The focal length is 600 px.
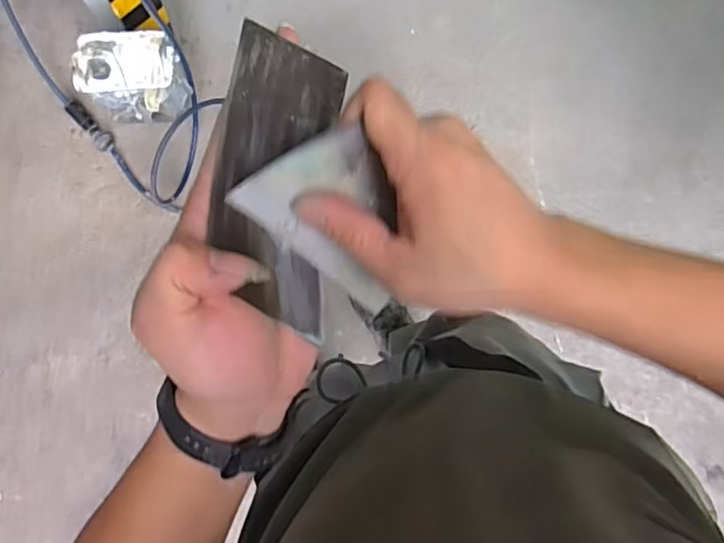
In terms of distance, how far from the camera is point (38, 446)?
1.278m

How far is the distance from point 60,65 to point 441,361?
117.2 cm

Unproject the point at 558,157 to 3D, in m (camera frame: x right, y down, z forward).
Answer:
(0.443, -0.273, 1.445)

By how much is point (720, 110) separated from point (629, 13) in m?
0.323

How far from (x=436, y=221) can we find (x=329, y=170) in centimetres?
5.7

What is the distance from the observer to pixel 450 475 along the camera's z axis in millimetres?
347

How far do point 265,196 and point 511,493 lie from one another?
0.188 m

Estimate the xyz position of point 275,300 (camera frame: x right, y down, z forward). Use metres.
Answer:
(-0.042, 0.013, 0.283)

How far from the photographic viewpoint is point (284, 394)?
0.288 metres

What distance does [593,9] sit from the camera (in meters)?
1.497

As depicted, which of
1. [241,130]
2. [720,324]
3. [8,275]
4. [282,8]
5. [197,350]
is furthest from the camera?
[282,8]

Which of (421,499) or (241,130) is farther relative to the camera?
(421,499)

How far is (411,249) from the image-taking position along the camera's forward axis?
0.911 feet

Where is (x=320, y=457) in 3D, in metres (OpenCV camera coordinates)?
(-0.032, 0.124, 0.431)

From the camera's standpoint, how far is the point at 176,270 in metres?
0.235

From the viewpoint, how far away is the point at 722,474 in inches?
59.44

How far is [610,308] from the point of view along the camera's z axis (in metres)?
0.298

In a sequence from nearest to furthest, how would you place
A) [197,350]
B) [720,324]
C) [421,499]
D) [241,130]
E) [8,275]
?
[197,350], [241,130], [720,324], [421,499], [8,275]

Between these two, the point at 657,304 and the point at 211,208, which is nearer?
the point at 211,208

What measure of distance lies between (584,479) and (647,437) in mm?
164

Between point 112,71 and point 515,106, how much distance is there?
0.883m

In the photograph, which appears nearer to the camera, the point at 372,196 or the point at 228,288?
the point at 228,288

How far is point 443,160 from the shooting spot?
0.267 m
